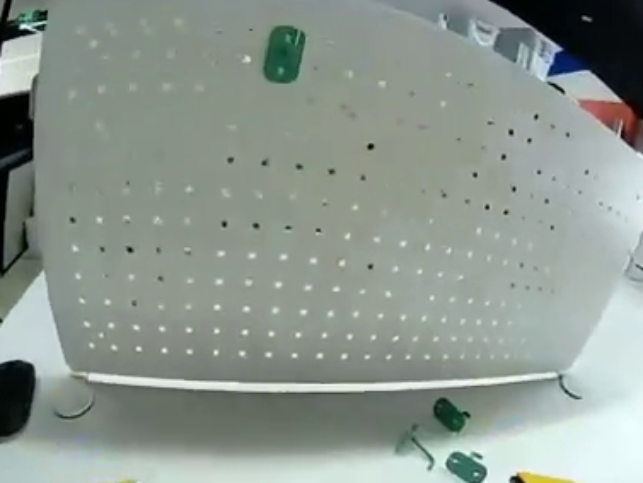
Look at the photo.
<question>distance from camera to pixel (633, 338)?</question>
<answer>I'd say 70.5cm.</answer>
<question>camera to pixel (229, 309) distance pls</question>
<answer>About 30.9cm from the camera.</answer>
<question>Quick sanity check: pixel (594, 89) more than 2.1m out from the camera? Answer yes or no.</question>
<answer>Yes.</answer>
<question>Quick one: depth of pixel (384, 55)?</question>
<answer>Roughly 25.0cm.</answer>
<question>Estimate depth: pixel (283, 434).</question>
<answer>Looks like 30.3cm.</answer>
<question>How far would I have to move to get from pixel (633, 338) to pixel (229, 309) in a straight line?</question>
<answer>I get 105.2cm.</answer>
